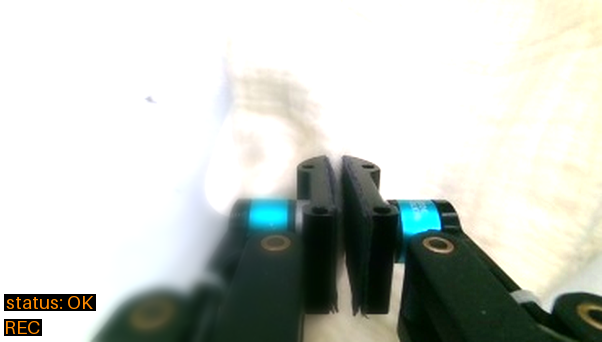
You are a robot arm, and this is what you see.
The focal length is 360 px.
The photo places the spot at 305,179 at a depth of nine centimetres.
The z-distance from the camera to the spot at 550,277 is eleven centimetres.
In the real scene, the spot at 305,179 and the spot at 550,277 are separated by eight centimetres, point to point.
